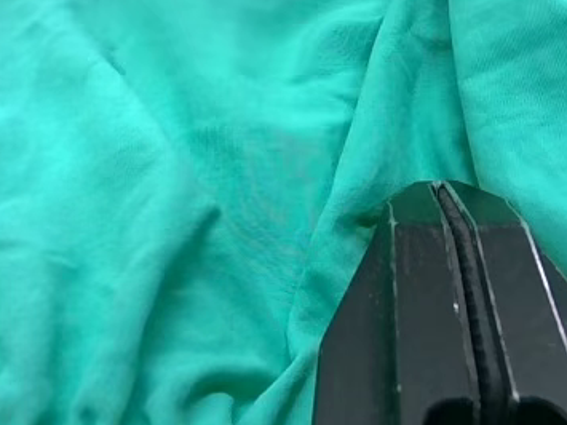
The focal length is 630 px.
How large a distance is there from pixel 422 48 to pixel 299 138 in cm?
2.8

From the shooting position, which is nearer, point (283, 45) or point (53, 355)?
point (53, 355)

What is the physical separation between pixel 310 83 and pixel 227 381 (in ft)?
0.169

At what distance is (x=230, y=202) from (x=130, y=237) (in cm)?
1.5

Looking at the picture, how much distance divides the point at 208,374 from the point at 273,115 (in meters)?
0.042

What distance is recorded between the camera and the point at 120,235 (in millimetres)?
90

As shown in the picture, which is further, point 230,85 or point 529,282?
point 230,85

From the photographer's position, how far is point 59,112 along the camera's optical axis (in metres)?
0.106

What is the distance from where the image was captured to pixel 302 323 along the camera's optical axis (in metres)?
0.085

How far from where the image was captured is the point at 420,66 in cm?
10.4

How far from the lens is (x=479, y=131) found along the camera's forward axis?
0.304 ft

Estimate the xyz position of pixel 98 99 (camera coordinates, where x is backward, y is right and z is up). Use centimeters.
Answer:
(-10.6, -3.0, 1.9)

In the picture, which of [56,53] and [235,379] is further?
[56,53]

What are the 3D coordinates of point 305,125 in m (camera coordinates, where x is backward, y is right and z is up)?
(-0.101, 0.004, 0.014)

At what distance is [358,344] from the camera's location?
0.064 m

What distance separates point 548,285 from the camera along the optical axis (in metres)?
0.064

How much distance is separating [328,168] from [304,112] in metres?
0.012

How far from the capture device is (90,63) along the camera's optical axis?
0.112m

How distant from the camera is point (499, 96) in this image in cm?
9.4

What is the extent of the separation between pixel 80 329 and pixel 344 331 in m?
0.036

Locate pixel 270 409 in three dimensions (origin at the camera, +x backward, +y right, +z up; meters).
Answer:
(-0.077, -0.001, -0.023)
